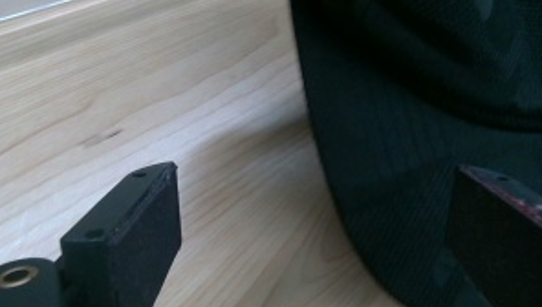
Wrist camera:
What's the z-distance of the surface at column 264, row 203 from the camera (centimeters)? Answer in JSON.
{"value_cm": 18.8}
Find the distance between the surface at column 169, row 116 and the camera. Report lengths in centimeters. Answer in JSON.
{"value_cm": 20.1}
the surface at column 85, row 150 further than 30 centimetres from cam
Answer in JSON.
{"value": false}
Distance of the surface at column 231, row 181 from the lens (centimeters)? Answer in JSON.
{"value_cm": 19.0}
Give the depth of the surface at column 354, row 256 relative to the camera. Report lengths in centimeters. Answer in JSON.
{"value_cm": 18.4}
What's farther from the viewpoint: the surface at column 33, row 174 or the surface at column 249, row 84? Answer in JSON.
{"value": "surface at column 249, row 84"}
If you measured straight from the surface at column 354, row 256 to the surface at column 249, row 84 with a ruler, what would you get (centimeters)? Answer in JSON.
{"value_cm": 11.1}
